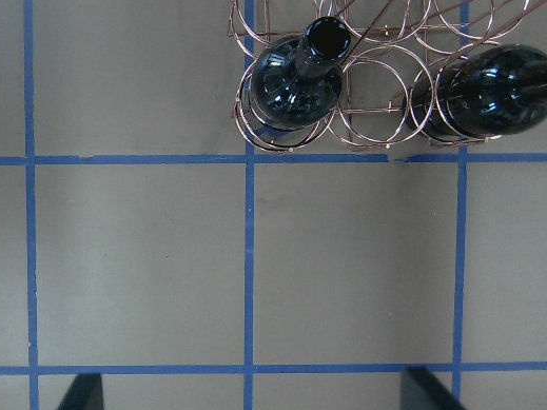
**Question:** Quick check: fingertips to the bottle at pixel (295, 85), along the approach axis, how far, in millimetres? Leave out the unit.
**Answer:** 211

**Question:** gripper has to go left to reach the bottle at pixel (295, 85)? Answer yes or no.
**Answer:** No.

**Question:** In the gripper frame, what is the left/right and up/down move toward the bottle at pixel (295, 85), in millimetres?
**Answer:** right 49, up 125

